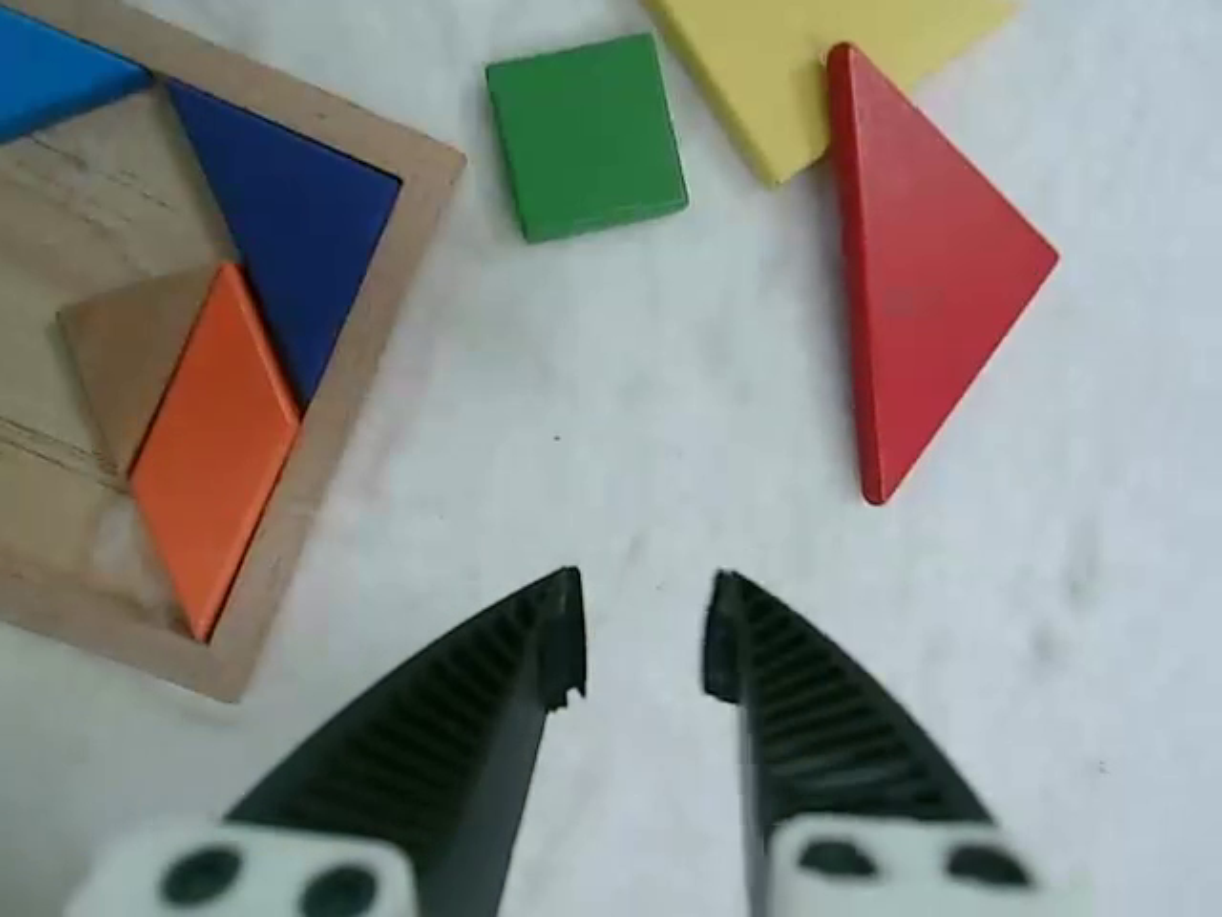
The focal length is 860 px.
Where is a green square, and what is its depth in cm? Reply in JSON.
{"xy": [585, 138], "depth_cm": 17.7}
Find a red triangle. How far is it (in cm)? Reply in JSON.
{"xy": [921, 268], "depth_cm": 18.4}
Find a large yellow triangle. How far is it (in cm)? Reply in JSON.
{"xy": [802, 67], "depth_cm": 18.2}
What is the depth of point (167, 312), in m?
0.17
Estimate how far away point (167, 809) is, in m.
0.18
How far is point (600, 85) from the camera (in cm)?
17.7
